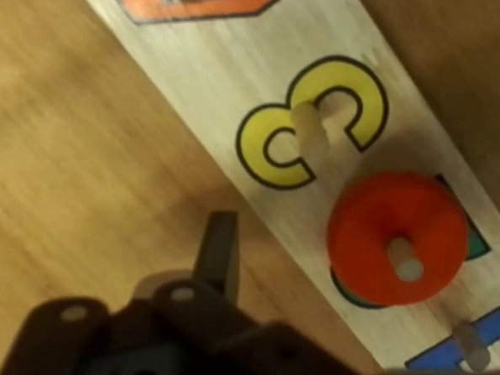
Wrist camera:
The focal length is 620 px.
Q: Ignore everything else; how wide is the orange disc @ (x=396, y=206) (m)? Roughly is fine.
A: 0.04 meters.
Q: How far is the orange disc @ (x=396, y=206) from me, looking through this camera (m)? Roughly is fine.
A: 0.16 meters.
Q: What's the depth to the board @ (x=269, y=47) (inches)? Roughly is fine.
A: 6 inches.
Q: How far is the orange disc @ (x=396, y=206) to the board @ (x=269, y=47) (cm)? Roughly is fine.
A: 5 centimeters.
